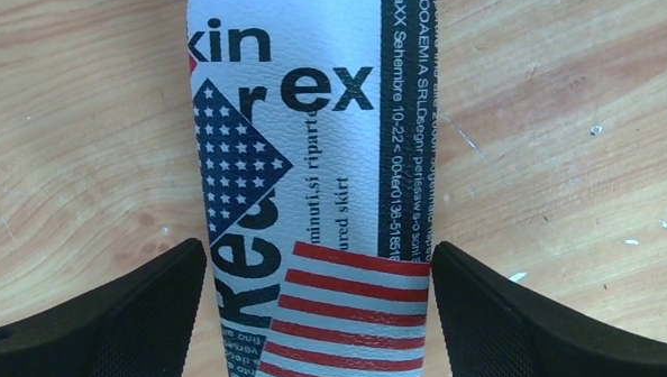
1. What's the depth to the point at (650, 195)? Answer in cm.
~14.9cm
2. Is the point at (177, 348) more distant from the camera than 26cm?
no
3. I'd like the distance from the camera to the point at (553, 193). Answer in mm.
~151mm
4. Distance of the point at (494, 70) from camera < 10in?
yes
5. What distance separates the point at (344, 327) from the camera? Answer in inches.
~5.1in
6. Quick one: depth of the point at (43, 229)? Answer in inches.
~6.6in
